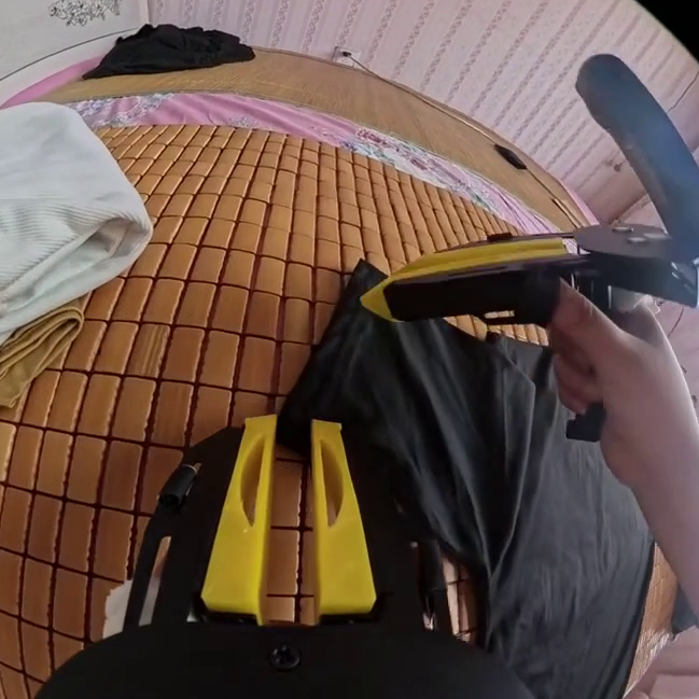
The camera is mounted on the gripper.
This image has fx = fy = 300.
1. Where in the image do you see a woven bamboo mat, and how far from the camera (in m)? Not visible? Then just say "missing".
(228, 214), 0.283 m
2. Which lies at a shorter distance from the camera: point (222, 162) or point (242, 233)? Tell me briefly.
Should be point (242, 233).
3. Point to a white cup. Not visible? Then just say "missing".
missing
